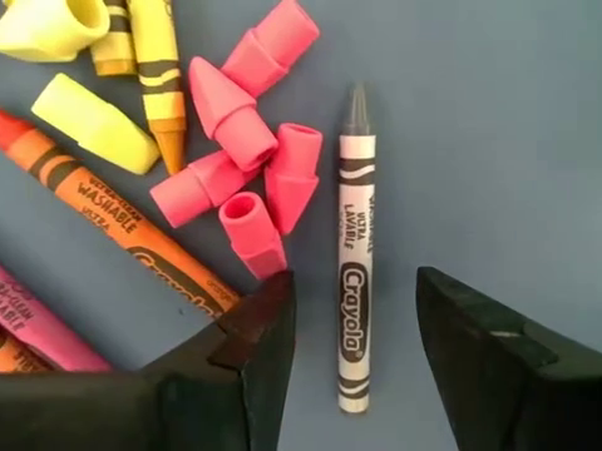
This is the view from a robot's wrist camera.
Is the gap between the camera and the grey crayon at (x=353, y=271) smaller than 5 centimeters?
no
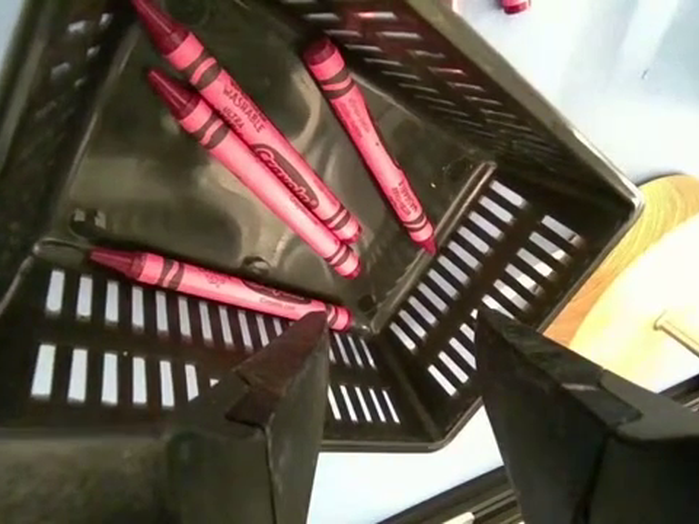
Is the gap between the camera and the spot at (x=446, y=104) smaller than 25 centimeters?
yes
